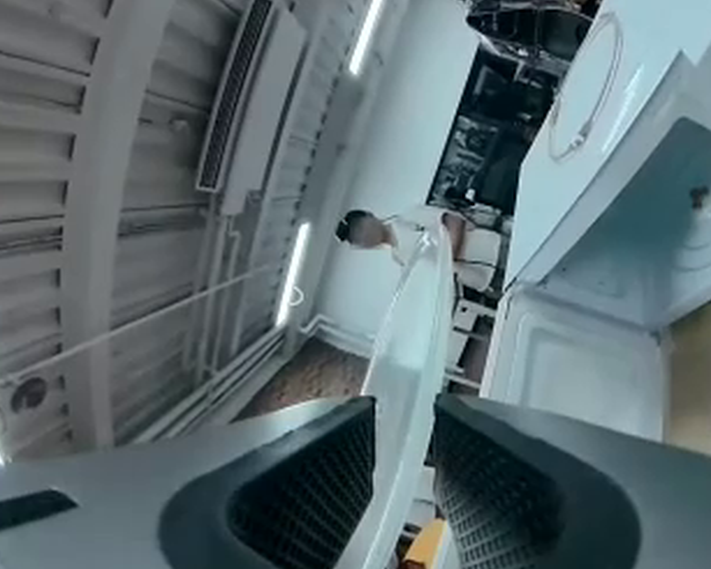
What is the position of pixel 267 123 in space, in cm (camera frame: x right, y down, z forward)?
(-75.3, -129.8, 265.9)

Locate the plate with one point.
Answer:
(392, 331)

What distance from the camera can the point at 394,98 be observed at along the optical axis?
12.830ft

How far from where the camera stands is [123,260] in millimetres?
2281

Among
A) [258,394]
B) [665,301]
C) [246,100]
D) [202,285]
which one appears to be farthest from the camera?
[258,394]

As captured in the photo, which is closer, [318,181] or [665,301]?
[665,301]

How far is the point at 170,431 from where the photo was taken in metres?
2.812

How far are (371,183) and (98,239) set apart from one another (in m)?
3.254

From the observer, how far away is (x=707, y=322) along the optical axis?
0.314 m

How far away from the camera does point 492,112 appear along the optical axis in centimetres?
383.9

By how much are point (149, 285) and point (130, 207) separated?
711 mm

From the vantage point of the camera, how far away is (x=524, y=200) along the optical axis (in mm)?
468

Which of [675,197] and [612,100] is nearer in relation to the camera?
[612,100]

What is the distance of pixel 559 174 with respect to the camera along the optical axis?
0.331m

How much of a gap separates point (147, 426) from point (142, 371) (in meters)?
0.503

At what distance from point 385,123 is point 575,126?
4.172 m

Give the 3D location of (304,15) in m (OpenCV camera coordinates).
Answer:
(-0.540, -2.435, 2.627)

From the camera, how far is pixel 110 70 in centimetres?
140.6
